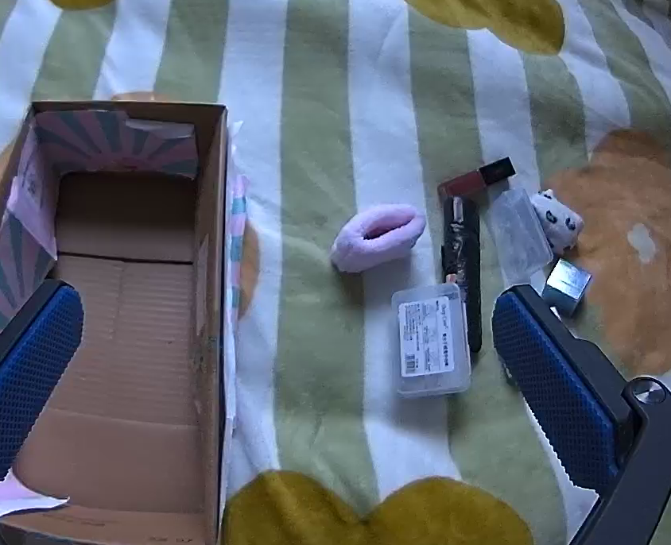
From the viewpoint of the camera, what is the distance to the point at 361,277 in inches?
16.98

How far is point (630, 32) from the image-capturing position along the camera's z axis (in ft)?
1.756

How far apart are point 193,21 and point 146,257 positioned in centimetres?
28.1

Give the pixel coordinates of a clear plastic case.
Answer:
(433, 338)

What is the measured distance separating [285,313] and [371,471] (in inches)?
5.87

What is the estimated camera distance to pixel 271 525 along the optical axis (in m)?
0.321

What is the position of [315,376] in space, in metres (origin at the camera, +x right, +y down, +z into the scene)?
(-0.015, 0.085, 0.394)

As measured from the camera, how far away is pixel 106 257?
38.9 centimetres

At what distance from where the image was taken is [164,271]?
15.63 inches

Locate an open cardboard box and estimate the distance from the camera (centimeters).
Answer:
(131,298), 38.3 centimeters

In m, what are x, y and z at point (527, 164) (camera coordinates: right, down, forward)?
(0.211, -0.108, 0.497)

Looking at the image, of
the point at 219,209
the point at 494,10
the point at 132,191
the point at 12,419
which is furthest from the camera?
the point at 494,10

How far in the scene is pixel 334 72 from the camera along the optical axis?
492mm

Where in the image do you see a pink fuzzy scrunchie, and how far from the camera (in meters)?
(378,236), 0.407 meters

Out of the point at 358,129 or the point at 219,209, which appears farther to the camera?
the point at 358,129

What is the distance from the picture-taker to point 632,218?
1.595 ft

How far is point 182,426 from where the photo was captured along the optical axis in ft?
1.145

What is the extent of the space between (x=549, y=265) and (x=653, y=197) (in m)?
0.182

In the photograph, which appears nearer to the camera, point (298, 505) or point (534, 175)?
point (298, 505)

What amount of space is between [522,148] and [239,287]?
0.333m
